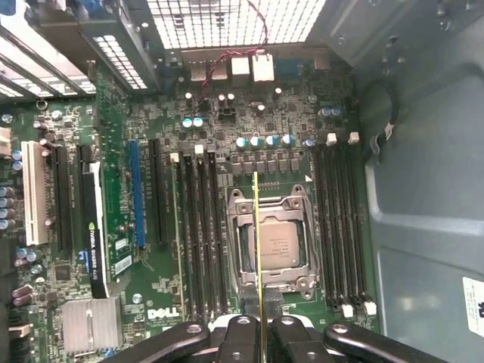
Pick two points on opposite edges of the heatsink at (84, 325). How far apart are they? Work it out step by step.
Real size ≈ 4.6 cm
Edge pixels: (62, 328), (121, 321)
Size in the image = √((121 − 62)² + (328 − 321)²) = 59 px
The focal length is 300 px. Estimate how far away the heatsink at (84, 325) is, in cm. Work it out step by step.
Depth = focal length × real size ÷ size in the image = 300 × 4.6 ÷ 59 = 23.4 cm
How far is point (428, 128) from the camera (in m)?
0.194
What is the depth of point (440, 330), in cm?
19.4
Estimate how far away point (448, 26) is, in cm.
16.1
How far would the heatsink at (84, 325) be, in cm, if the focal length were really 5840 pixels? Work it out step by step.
Depth = focal length × real size ÷ size in the image = 5840 × 4.6 ÷ 59 = 455.3 cm
